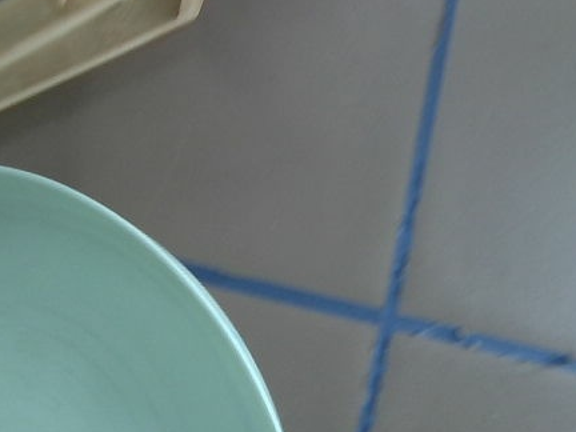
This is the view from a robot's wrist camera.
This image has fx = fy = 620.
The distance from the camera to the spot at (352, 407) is 0.380 m.
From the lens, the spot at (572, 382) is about 0.418 m away.
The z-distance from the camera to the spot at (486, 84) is 0.423 m.
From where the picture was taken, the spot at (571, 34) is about 0.444 m away.
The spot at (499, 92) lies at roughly 0.425 m from the camera.
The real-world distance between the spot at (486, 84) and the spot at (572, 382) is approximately 0.204 m.
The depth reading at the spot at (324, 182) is 0.392 m.
